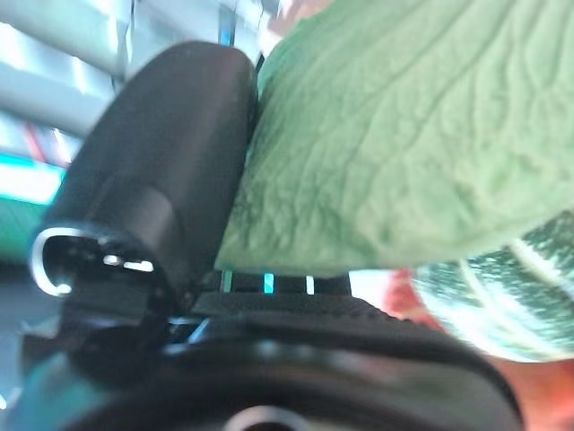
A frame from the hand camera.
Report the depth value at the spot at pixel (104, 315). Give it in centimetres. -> 5.2cm
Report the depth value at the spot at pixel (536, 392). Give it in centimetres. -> 26.6cm
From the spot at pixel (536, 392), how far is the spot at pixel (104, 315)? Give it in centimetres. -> 40.4cm
